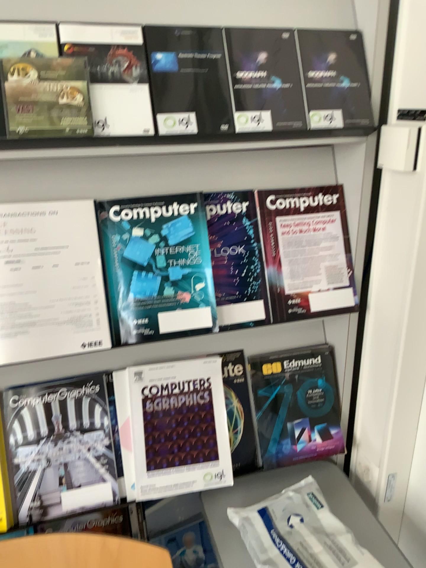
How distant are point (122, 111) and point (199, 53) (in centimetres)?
17

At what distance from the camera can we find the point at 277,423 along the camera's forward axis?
110 cm

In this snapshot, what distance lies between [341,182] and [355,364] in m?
0.46

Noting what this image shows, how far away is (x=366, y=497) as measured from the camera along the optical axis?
1.11 meters

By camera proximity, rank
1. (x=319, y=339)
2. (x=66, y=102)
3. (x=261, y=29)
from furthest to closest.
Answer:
(x=319, y=339)
(x=261, y=29)
(x=66, y=102)

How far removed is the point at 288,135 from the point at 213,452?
2.24 ft

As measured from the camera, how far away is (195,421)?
104cm

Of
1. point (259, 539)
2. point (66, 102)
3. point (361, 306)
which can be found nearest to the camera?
point (66, 102)

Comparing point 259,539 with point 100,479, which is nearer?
point 259,539

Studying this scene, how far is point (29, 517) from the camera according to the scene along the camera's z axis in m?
0.95

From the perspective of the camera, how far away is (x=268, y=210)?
969 mm

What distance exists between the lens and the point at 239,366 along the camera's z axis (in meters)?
1.11

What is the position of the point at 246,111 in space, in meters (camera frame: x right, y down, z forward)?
(0.06, -0.29, 0.82)

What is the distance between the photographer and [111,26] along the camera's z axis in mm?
784

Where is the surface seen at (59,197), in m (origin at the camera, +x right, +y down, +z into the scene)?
(-0.28, -0.15, 0.87)

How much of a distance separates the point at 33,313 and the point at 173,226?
0.98 ft

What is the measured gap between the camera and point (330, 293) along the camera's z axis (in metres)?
1.00

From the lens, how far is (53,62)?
28.9 inches

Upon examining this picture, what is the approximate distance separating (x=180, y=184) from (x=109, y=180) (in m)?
0.14

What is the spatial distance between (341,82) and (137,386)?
2.40 ft

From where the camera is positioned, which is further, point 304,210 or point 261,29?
point 304,210

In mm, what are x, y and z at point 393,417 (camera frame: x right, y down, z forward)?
(387, 298, 1011)
